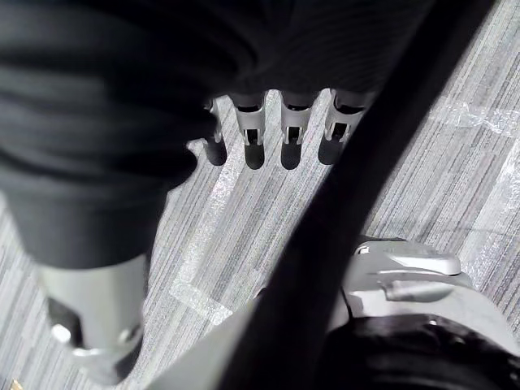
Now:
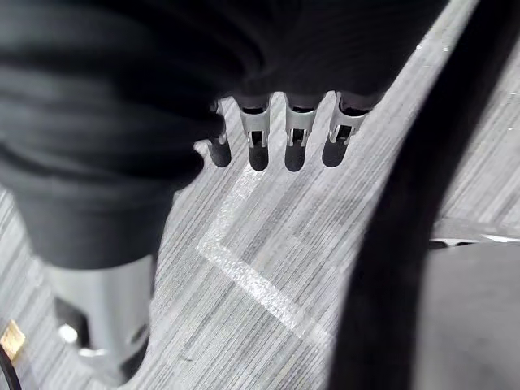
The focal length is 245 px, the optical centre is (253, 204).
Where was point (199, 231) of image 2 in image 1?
[170, 275]
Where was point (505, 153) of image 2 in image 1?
[423, 174]
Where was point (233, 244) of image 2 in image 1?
[202, 285]
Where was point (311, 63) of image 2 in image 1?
on the gripper
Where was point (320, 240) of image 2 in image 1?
hidden
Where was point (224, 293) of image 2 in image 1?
[200, 332]
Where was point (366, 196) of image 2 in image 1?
hidden
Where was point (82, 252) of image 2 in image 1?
on the gripper
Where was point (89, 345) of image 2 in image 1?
on the gripper
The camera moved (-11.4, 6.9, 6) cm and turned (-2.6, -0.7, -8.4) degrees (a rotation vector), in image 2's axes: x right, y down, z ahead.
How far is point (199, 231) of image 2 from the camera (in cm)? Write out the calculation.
Same point in image 1: (170, 275)
Lens distortion: small
With the camera's turn undone = (170, 275) rotated by (2.6, 0.7, 8.4) degrees = (166, 250)
Parallax in x = 166 - 199 = -33 px
Pixels from centre = 166 - 253 = -87 px
Depth = (focal length * move right - pixels from centre * move ahead) / parallax = (245 * (-11.4) - (-87) * 6) / (-33) = (-2793 - (-522)) / (-33) = -2271 / (-33) = 68.8 cm
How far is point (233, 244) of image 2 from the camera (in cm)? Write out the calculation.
Same point in image 1: (202, 285)
Lens distortion: small
With the camera's turn undone = (202, 285) rotated by (2.6, 0.7, 8.4) degrees = (195, 265)
Parallax in x = 195 - 233 = -38 px
Pixels from centre = 195 - 253 = -58 px
Depth = (focal length * move right - pixels from centre * move ahead) / parallax = (245 * (-11.4) - (-58) * 6) / (-38) = (-2793 - (-348)) / (-38) = -2445 / (-38) = 64.3 cm
